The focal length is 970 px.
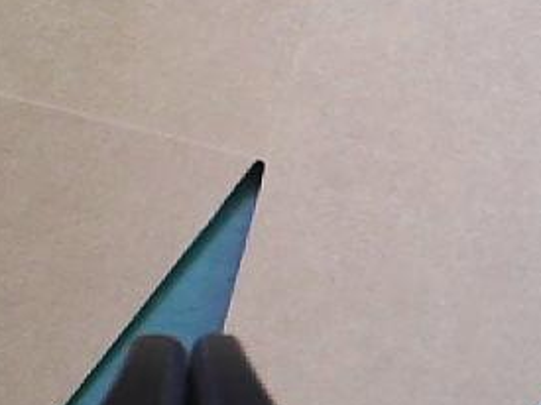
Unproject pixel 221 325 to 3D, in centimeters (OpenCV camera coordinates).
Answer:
(-1.3, 3.3, 26.2)

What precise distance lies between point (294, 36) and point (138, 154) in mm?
70

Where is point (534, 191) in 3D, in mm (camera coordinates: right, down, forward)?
(77, -4, 296)

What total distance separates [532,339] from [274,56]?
115 millimetres

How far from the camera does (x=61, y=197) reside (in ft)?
0.90

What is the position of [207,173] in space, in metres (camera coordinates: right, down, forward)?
(-0.019, -0.008, 0.286)

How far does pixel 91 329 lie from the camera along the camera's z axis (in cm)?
25.5

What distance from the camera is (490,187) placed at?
0.969 ft

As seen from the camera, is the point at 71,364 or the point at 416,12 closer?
the point at 71,364

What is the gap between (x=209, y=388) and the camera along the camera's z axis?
0.338 ft

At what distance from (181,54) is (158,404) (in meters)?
0.22

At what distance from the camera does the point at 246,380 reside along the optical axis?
107 mm

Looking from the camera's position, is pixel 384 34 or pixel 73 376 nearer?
pixel 73 376

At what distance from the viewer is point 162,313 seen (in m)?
0.26

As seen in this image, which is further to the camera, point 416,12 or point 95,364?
point 416,12

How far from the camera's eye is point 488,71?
320 millimetres

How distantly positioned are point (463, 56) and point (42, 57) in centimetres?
13.6

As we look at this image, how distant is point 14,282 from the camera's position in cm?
26.0

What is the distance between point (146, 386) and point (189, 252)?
0.17 metres

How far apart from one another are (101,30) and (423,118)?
0.350 feet

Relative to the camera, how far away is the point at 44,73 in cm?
29.8
